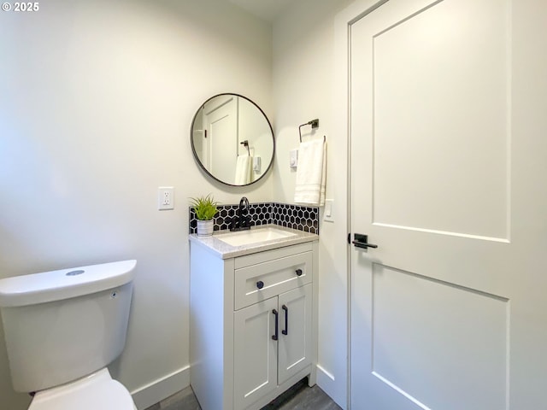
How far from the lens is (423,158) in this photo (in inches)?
40.1

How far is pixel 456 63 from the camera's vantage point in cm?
92

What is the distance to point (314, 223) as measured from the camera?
1.51 meters

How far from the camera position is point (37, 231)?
3.56 ft

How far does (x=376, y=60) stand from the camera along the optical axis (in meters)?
1.16

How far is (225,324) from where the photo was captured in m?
1.10

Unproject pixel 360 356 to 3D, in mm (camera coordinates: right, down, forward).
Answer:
(461, 807, 1261)

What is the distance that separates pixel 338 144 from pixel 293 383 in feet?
4.62

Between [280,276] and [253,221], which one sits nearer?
[280,276]

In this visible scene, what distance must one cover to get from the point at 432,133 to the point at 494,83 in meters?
0.23

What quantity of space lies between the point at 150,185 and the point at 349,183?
44.0 inches

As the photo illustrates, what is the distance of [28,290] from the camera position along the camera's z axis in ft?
2.92

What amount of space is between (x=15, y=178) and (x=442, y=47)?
6.17ft

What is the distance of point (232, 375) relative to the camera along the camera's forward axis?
1.13 m

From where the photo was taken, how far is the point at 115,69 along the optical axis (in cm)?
124

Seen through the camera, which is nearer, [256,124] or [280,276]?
[280,276]

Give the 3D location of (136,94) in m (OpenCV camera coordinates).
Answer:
(-0.75, -0.61, 1.30)

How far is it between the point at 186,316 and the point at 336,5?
2.03 meters

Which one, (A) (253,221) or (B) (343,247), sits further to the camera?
(A) (253,221)

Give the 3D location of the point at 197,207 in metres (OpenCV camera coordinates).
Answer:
(-0.47, 0.02, 1.47)

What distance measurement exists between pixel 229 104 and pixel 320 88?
0.62 metres

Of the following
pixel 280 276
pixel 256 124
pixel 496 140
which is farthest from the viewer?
pixel 256 124

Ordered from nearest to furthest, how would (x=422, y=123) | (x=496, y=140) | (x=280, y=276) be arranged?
(x=496, y=140)
(x=422, y=123)
(x=280, y=276)
